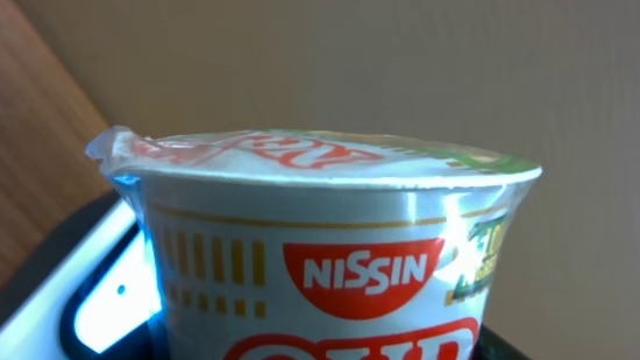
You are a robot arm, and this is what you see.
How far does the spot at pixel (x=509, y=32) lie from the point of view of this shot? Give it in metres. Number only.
0.218
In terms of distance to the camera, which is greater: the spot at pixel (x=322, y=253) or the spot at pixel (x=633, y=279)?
spot at pixel (x=633, y=279)
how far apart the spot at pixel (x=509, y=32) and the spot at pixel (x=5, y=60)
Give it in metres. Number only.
0.290
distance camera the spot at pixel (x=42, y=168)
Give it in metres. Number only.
0.208
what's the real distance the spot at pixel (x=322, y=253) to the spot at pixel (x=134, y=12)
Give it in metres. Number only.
0.237
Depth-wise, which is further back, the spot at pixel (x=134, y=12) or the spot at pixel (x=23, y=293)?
spot at pixel (x=134, y=12)
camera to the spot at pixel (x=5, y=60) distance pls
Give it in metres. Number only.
0.211
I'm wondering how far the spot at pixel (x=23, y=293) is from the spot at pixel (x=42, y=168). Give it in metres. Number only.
0.114
